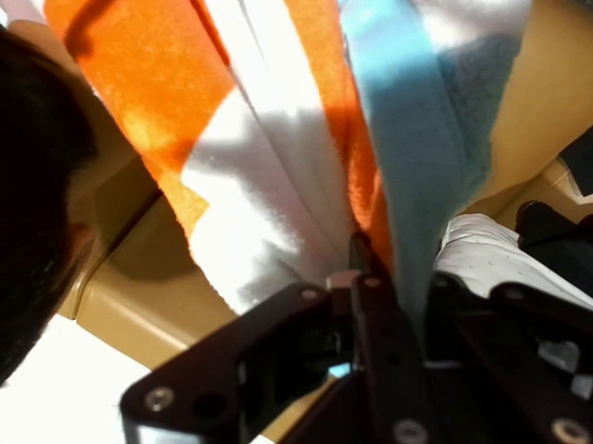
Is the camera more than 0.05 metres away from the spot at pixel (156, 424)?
Yep
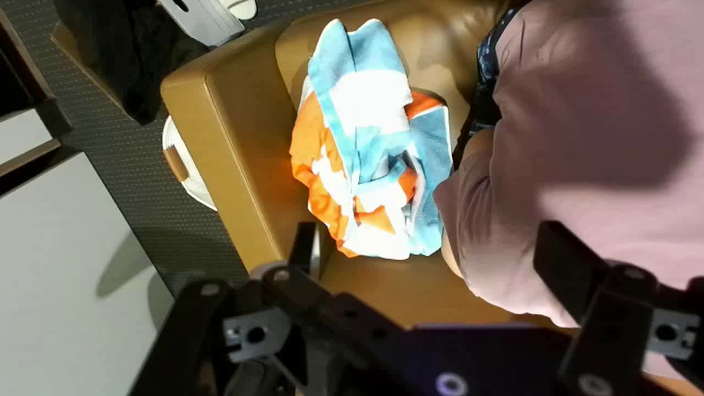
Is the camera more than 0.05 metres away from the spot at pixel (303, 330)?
Yep
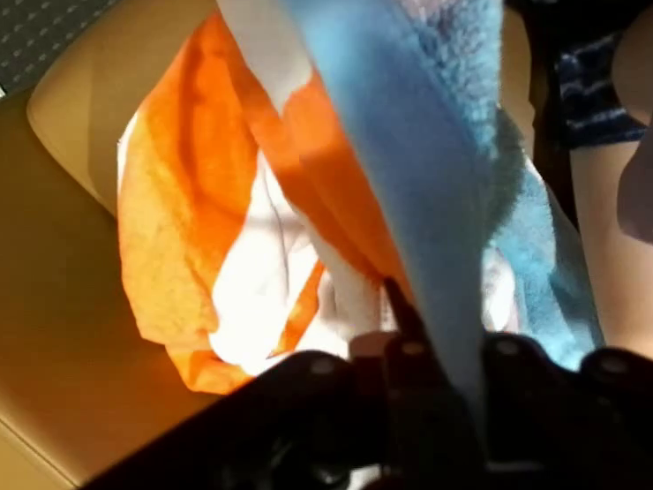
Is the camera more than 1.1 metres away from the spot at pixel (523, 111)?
Nope
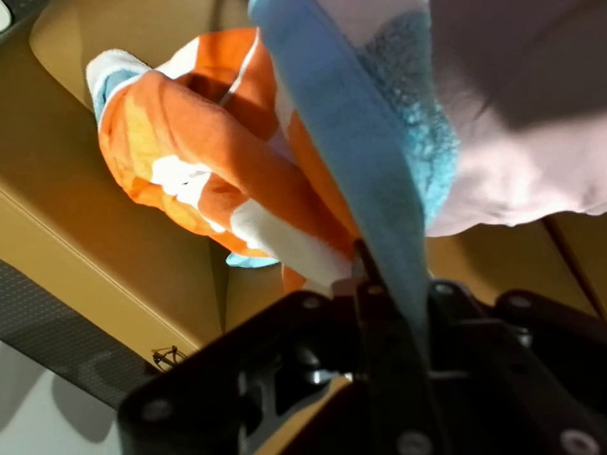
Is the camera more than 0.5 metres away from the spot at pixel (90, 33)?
Yep
